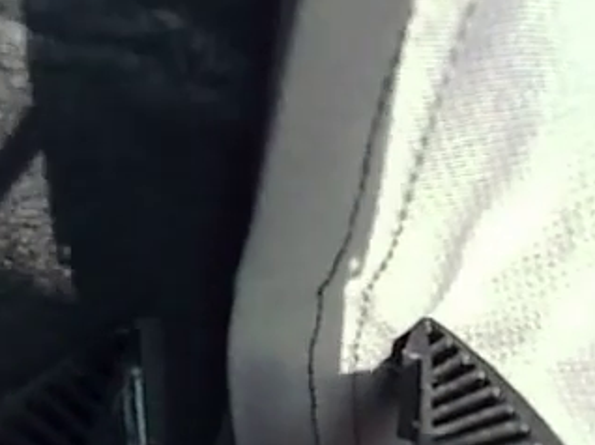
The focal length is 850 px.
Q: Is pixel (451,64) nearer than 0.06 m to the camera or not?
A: No.
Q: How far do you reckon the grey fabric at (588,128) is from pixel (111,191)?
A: 6.8 cm.
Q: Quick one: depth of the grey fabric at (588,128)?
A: 12.3 cm.
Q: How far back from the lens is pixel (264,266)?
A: 12.3 cm.
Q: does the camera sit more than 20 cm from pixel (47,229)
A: No.
